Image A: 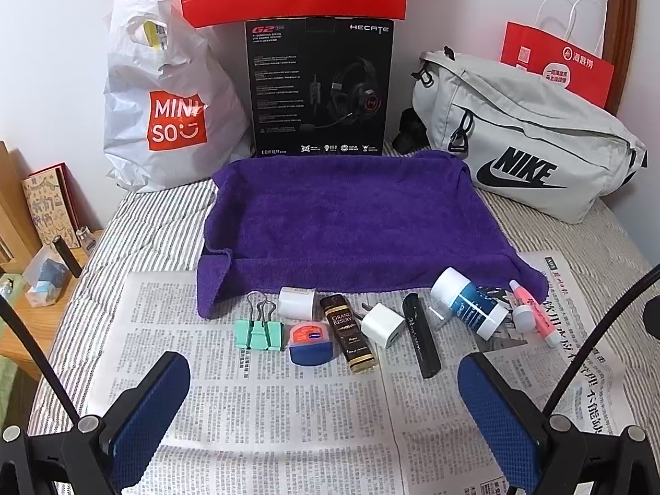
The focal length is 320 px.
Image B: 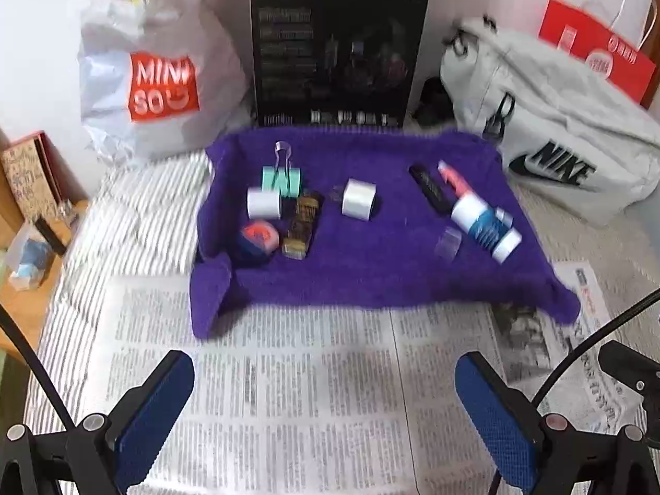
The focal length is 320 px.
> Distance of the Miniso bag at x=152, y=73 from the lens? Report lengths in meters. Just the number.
0.265
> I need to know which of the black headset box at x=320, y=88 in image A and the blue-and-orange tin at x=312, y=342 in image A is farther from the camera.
black headset box
